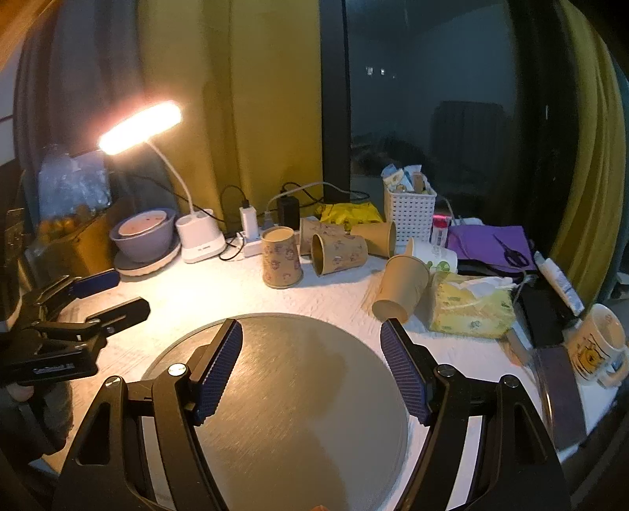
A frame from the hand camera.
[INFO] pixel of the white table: (220, 291)
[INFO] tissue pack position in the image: (472, 307)
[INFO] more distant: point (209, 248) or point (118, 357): Point (209, 248).
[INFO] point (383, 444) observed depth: 173 mm.
